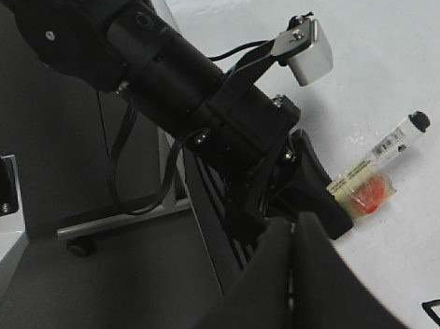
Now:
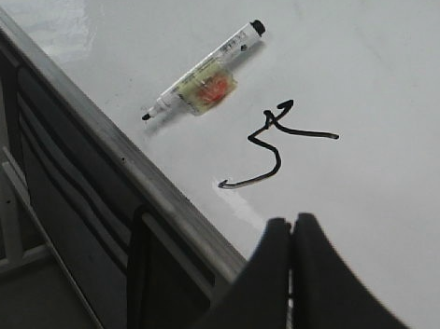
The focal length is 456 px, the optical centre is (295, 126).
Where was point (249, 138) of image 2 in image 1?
[424, 306]
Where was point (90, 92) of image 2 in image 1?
hidden
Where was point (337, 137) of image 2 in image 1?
out of view
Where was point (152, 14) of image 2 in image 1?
[324, 81]
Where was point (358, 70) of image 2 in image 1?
out of view
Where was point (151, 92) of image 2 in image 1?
hidden
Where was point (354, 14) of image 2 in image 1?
out of view
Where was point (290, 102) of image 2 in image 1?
out of view
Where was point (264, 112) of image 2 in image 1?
out of view
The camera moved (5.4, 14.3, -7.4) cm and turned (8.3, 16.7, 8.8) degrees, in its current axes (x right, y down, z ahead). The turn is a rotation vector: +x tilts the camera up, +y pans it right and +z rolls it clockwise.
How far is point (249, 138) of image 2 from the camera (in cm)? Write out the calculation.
Match in image 1: (424, 306)
Lens distortion: small
Corrected for the turn = (424, 306) rotated by (-8.3, -16.7, -8.8) degrees = (323, 364)
Shift in y = 364 - 138 = 226 px
Pixels from centre = 364 - 126 = 238 px
Depth = (focal length * move down - pixels from centre * move ahead) / shift = (456 * 14.3 - 238 * (-7.4)) / 226 = (6520.8 - (-1761.2)) / 226 = 8282 / 226 = 36.6 cm
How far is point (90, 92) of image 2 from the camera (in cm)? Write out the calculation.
Match in image 1: hidden, so can't triangulate
Depth by eye ≈ 46.9 cm
